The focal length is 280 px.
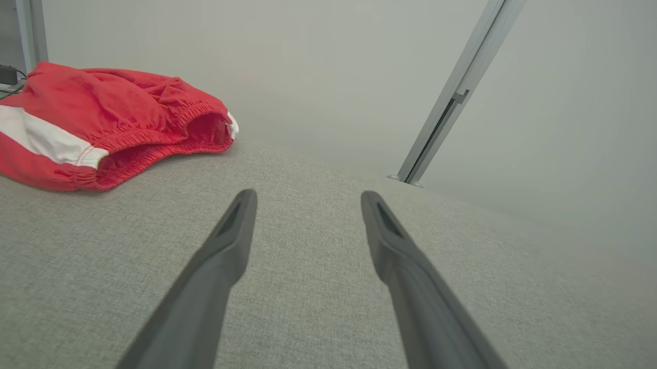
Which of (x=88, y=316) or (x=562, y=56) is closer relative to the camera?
(x=88, y=316)

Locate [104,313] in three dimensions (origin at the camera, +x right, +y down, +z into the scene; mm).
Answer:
(-141, 82, 167)

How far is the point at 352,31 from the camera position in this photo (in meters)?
0.608

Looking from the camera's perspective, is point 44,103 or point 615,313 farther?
point 615,313

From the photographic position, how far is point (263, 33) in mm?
619

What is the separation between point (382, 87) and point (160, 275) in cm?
60.9

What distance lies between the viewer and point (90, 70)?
33.2 centimetres

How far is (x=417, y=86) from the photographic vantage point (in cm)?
65.9

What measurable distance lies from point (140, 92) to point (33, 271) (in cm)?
20.3

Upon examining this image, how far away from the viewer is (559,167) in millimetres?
741

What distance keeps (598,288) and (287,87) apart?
2.198 ft

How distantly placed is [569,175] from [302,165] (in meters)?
0.765

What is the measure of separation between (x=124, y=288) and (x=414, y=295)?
20.1 cm

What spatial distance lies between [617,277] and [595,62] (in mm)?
486

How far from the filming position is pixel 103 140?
0.801ft

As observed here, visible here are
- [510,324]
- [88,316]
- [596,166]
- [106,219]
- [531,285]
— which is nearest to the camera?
[88,316]

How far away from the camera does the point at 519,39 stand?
0.598 metres

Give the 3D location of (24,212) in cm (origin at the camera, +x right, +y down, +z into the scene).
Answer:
(-24.2, 2.3, 20.3)

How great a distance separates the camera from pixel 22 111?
9.52 inches

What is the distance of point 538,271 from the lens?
0.352 m

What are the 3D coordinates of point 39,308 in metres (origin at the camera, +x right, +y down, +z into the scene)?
(-0.178, 0.077, 0.157)

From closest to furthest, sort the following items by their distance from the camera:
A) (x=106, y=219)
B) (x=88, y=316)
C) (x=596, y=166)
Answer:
(x=88, y=316) < (x=106, y=219) < (x=596, y=166)
